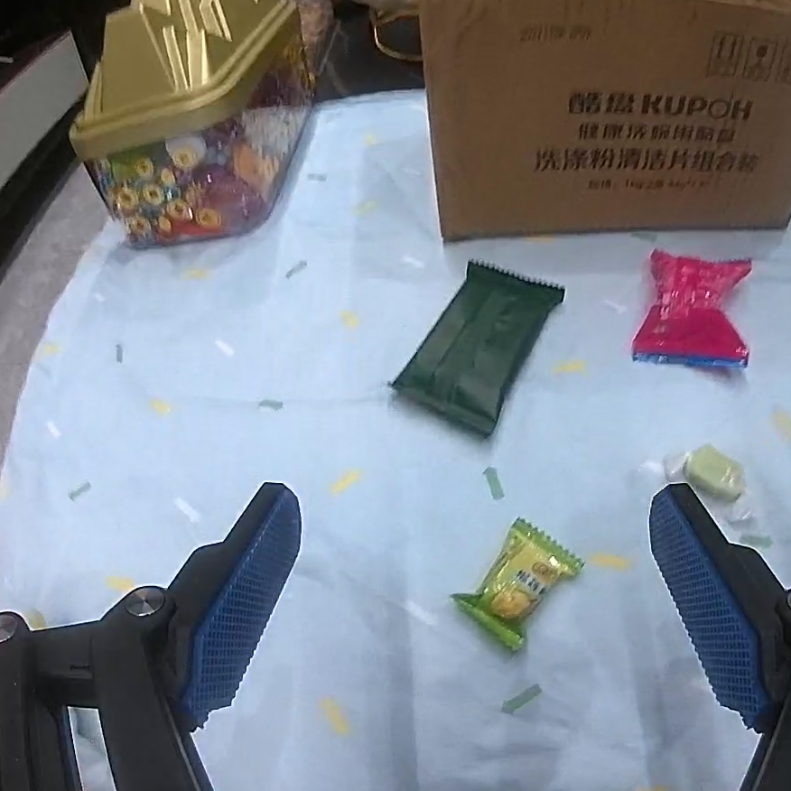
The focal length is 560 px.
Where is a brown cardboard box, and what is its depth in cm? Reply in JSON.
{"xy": [631, 102], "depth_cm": 25.0}
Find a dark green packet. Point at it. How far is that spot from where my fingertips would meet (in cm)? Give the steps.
Where the fingertips would meet: at (473, 489), depth ≈ 13.1 cm
Dark green packet: at (478, 346), depth ≈ 25.6 cm
Ahead = object depth - fingertip depth = 25.6 - 13.1 = 12.5 cm
Right of the fingertips ≈ 0.2 cm
Down from the fingertips ≈ -3.4 cm
Straight-line distance = √(ahead² + right² + down²) = √(12.5² + 0.2² + (-3.4)²) = 13.0 cm
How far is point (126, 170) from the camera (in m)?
0.285
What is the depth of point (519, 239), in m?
0.318
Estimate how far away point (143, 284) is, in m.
0.306
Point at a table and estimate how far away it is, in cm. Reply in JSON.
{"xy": [139, 436], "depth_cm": 23.7}
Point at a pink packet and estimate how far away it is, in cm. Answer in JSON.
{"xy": [694, 310], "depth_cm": 24.8}
